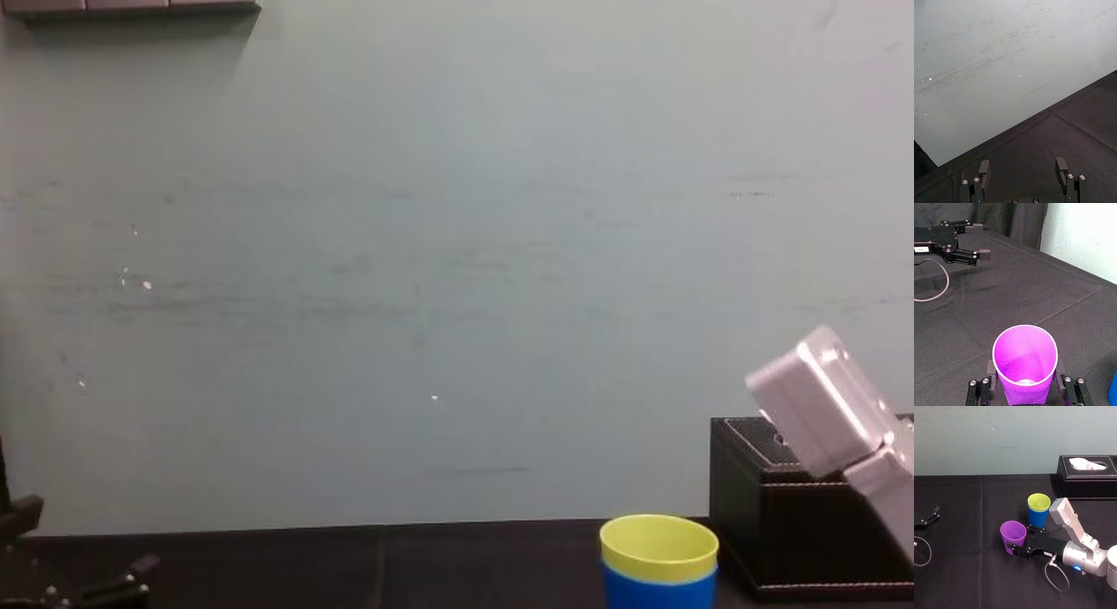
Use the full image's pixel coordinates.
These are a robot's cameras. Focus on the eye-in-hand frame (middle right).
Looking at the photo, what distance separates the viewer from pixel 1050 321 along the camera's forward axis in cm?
32.1

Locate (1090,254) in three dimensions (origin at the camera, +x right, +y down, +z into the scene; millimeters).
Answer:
(306, -204, 748)

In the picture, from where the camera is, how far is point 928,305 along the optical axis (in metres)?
0.357

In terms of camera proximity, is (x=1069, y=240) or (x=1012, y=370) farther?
(x=1069, y=240)

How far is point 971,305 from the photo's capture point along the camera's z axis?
0.357m

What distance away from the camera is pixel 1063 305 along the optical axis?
360mm

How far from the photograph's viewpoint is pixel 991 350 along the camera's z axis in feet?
0.876

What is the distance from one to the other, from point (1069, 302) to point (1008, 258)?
0.261 meters

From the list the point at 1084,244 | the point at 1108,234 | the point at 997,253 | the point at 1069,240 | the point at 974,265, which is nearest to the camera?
the point at 974,265

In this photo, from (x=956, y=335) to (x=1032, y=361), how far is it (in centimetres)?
14.9

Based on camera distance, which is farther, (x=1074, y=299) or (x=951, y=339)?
(x=1074, y=299)

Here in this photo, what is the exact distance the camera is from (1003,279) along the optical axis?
442 millimetres

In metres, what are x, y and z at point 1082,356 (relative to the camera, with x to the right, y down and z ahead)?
(0.096, 0.075, 0.261)

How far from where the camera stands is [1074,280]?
0.441 m

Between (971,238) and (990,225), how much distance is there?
130mm

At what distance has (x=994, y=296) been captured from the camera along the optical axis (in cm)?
38.4

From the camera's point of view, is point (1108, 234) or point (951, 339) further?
point (1108, 234)

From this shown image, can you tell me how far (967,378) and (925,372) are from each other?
0.057 meters

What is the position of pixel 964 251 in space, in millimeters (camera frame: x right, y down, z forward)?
(-84, -88, 300)

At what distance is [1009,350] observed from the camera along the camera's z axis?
0.184 metres

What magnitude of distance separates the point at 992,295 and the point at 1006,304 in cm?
4.3

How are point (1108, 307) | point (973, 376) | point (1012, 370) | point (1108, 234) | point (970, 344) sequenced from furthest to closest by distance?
point (1108, 234)
point (1108, 307)
point (970, 344)
point (973, 376)
point (1012, 370)

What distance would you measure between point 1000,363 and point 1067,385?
66 millimetres
